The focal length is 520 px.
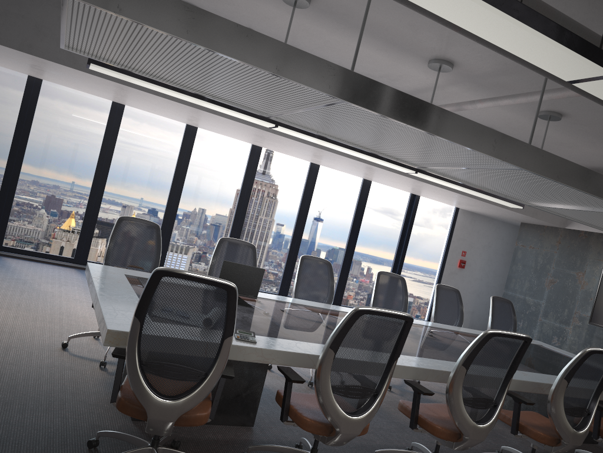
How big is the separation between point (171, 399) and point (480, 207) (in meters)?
8.20

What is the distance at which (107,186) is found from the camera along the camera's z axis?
798 centimetres

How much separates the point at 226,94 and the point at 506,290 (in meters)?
8.17

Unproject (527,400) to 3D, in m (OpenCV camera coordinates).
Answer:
(1.63, 1.25, 3.76)

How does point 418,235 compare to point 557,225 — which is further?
point 418,235

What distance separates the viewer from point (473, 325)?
11353 mm

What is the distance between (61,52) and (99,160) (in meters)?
2.33

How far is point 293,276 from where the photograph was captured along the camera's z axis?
949 cm

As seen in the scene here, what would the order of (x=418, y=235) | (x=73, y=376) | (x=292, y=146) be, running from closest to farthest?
(x=73, y=376) < (x=292, y=146) < (x=418, y=235)

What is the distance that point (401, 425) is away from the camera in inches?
178

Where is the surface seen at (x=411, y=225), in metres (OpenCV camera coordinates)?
(2.18, -0.03, 10.38)

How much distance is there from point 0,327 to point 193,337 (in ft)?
9.30

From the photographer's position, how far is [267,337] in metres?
3.26

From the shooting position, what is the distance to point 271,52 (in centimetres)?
302

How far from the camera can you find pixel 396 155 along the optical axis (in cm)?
489

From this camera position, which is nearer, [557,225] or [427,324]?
[427,324]

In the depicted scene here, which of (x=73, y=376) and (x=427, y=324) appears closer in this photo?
(x=73, y=376)

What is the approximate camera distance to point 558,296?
9.33 metres

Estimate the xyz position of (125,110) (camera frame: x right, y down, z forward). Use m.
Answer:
(-2.68, -1.76, 7.96)

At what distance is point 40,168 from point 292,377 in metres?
6.18

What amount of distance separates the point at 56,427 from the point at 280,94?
250 cm

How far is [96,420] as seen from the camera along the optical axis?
3228mm

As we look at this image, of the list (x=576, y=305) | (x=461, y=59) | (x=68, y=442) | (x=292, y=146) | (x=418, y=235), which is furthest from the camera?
(x=418, y=235)
